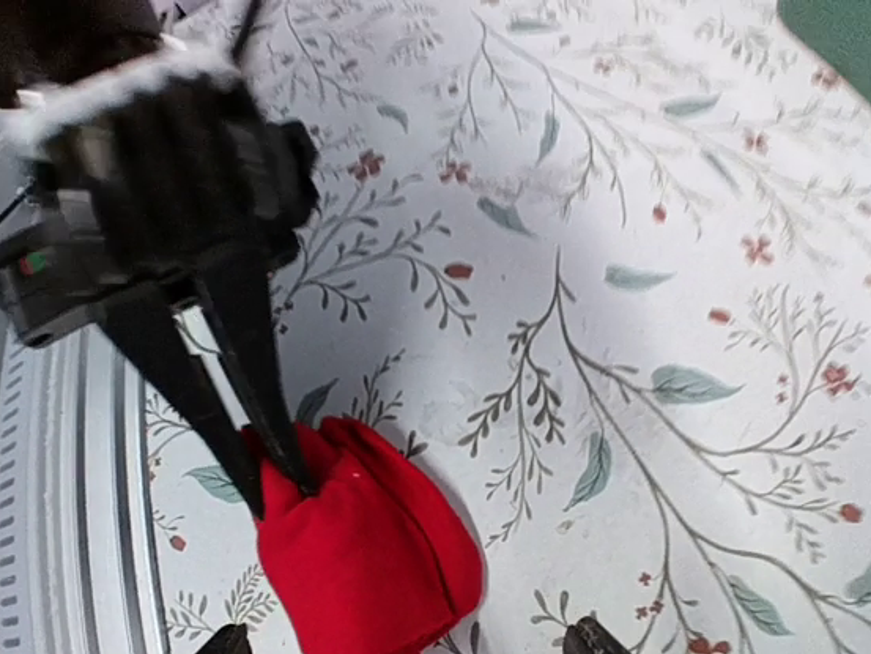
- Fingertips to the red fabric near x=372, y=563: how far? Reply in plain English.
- Measured from the fingertips, the red fabric near x=372, y=563 is 4.5 centimetres away.
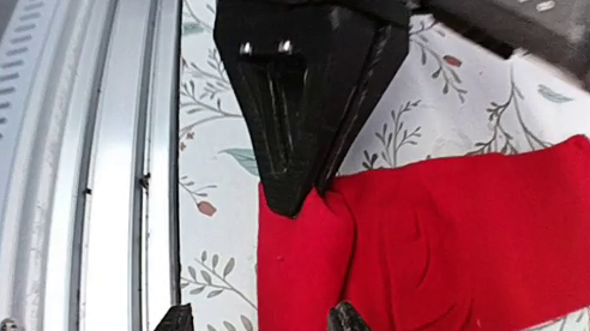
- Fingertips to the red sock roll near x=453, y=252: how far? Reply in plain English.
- Measured from the fingertips, the red sock roll near x=453, y=252 is 9.7 centimetres away.
